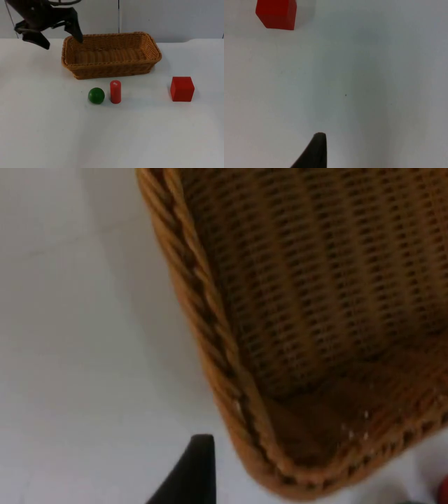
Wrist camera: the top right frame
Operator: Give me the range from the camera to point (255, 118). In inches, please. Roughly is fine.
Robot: About 13 in.
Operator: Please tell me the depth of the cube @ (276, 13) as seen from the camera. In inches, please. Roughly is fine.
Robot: About 13 in.
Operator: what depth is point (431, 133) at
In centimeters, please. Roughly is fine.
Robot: About 33 cm.
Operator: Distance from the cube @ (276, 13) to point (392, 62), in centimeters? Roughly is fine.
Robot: About 20 cm.
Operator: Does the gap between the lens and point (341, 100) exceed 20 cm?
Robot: Yes.
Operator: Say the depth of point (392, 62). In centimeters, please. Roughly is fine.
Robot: About 36 cm.
